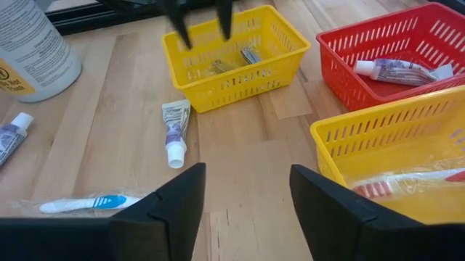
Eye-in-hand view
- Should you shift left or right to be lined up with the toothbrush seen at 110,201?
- My answer: left.
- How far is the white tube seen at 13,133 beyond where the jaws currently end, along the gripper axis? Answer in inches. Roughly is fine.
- Close to 7 in.
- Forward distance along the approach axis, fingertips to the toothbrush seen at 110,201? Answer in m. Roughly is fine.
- That'd be 0.09 m.
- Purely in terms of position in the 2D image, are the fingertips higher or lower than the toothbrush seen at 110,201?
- In the 2D image, the fingertips appear higher than the toothbrush seen at 110,201.
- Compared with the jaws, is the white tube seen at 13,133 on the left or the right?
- Left for the white tube seen at 13,133.
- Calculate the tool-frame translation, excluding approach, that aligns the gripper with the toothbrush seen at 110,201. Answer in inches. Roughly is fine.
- Move the gripper 5 in to the left and 3 in down.
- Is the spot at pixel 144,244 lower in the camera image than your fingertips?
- Yes.
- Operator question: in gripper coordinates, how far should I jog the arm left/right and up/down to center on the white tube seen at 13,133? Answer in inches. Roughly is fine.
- To line the gripper up with the white tube seen at 13,133 in its own frame, it should move 11 in to the left and 2 in down.
